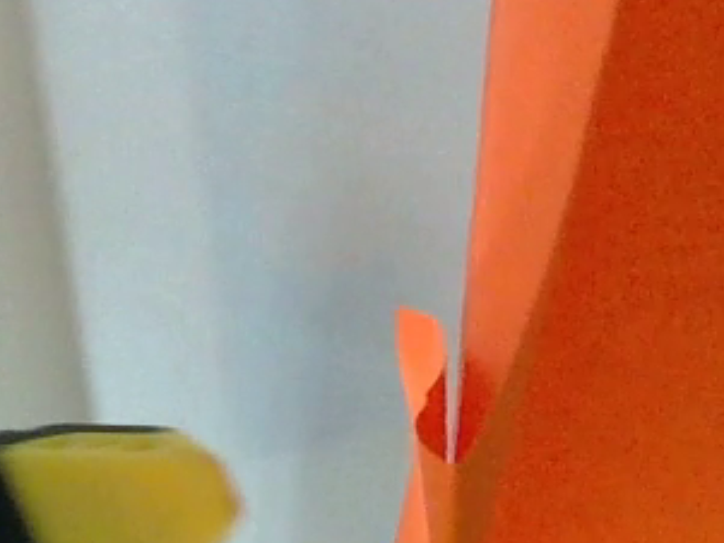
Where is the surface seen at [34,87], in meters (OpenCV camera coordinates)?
(-0.226, -0.128, 0.673)

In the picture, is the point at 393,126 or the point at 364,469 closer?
the point at 393,126

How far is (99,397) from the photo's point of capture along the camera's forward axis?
2.150 feet

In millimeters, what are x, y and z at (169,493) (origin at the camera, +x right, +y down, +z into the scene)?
(-43, 51, 219)

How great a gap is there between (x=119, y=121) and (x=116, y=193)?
0.046m

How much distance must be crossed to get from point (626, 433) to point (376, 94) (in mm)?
136

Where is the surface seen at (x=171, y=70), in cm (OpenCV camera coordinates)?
(-8.1, -8.7, 41.4)

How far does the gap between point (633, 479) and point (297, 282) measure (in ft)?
0.614

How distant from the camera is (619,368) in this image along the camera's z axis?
168mm

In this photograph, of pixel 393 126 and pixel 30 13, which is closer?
pixel 393 126

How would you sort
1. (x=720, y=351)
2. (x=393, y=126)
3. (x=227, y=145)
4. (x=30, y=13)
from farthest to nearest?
(x=30, y=13)
(x=227, y=145)
(x=393, y=126)
(x=720, y=351)

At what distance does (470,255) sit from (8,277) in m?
0.535

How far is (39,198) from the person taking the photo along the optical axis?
0.697 metres

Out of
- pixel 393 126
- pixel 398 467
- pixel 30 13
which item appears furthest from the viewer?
pixel 30 13

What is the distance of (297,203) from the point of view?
1.070 ft

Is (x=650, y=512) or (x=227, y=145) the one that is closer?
(x=650, y=512)

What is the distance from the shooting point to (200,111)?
393 millimetres

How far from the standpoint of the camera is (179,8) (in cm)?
39.6

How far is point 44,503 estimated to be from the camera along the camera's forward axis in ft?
0.759

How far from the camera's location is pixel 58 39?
584 millimetres

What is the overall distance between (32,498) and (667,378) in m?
0.154

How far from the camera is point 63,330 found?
0.714 meters
